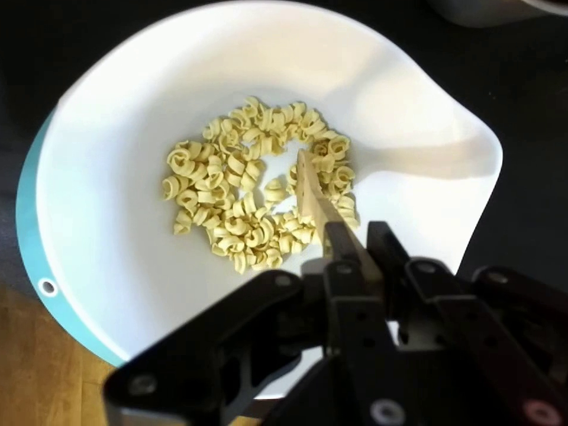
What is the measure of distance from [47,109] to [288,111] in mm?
252

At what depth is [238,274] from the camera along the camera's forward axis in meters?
0.41

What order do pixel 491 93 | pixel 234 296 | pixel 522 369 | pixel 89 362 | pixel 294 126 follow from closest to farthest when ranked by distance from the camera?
pixel 522 369 → pixel 234 296 → pixel 294 126 → pixel 491 93 → pixel 89 362

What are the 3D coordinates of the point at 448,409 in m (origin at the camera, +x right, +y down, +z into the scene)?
(0.030, 0.036, 0.080)

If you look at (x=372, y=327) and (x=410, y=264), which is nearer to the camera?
(x=372, y=327)

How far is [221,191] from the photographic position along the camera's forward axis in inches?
16.23

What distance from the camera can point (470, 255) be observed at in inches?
18.39

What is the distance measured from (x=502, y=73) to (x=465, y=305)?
1.288ft

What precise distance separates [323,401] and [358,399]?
1.3 cm

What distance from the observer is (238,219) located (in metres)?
0.42

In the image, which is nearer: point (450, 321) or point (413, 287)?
point (450, 321)

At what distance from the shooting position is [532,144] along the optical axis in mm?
437

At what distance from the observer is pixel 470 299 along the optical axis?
0.344 feet

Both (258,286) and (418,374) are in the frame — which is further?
(258,286)

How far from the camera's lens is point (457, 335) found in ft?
0.30

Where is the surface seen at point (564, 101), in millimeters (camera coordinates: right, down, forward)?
(276, -110, 427)

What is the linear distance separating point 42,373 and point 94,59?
5.013 ft

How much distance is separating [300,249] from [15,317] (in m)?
1.49

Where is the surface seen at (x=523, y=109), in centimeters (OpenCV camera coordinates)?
(23.6, -10.2, 42.9)

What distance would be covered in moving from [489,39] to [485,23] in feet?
0.15

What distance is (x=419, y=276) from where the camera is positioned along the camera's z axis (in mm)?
124

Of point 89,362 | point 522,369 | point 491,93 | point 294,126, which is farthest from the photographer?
point 89,362

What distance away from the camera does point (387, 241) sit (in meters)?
0.15
